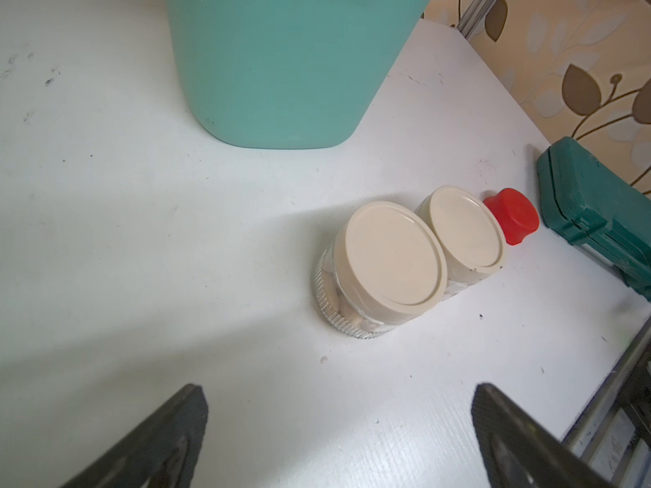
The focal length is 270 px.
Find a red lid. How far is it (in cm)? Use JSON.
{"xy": [510, 205], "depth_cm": 34.9}
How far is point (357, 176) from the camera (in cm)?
30.8
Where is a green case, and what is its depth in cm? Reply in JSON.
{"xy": [594, 209], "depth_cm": 38.2}
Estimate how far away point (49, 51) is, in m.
0.232
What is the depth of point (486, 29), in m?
0.722
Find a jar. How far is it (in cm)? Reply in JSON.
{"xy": [379, 278], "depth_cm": 17.1}
